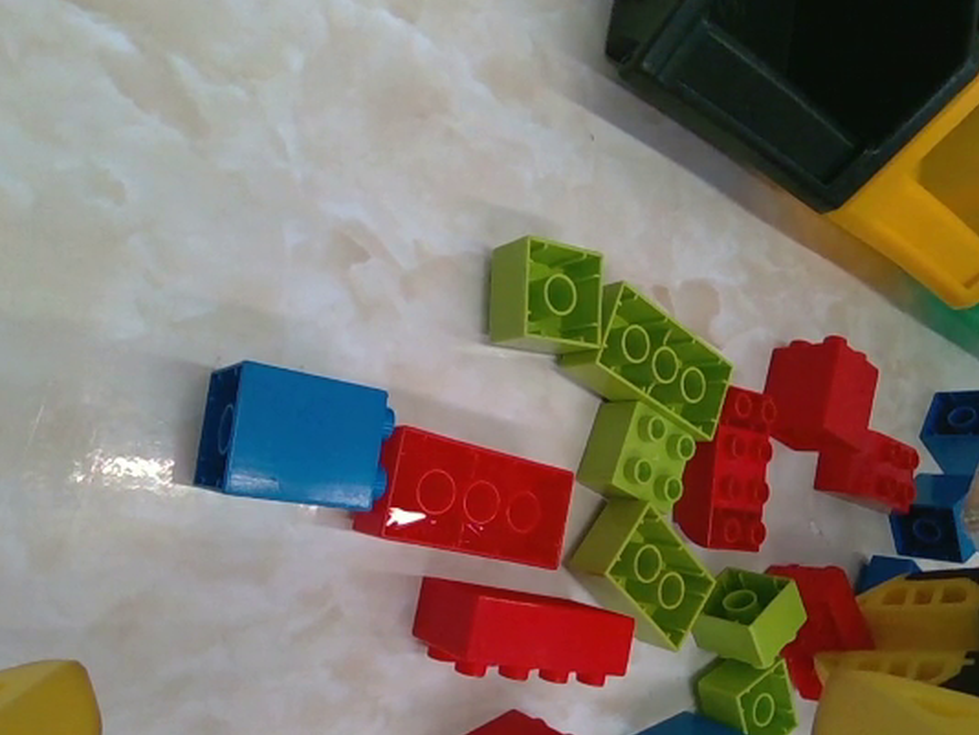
1. If the blue brick at <928, 534> is ranked as more distant from the camera than the blue lego at <288, 435>, is that ranking correct or wrong?
Correct.
2. If the image were rotated a full 360 degrees, which side would the blue lego at <288, 435> be on, left or right?
Left.
3. From the camera's viewpoint, would 'go right of the red lego at <455, 497>' be a good hint for finding the blue brick at <928, 534>?
Yes.
4. Suppose the blue brick at <928, 534> and the blue lego at <288, 435> were aligned directly in front of the lens, one behind the other. Which would hide the other, the blue brick at <928, 534> or the blue lego at <288, 435>?
The blue lego.
5. Listing the red lego at <455, 497> and the blue lego at <288, 435> by position from left to right, someone accidentally reversed the order. Which ended up first, the red lego at <455, 497> or the blue lego at <288, 435>?
The red lego.
